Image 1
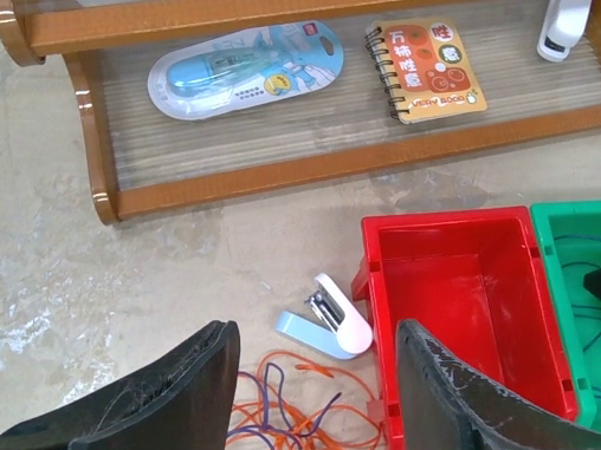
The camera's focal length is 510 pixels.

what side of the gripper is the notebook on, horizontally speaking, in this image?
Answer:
Right
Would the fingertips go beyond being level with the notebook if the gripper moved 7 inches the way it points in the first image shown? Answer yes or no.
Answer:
No
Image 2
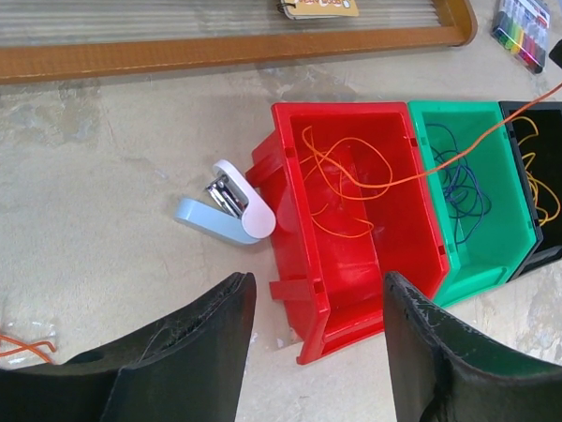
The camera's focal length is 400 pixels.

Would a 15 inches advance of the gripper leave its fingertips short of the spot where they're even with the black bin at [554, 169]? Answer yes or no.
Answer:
No
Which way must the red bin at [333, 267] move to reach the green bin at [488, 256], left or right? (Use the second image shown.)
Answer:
Right
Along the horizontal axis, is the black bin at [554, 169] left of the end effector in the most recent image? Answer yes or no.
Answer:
No
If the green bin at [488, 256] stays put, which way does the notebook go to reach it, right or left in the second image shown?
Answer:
Right
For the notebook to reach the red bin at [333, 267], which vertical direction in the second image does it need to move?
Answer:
Down
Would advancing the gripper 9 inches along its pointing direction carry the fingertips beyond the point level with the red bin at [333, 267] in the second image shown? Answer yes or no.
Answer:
Yes
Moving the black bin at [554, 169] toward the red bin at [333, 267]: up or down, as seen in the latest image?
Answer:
Down
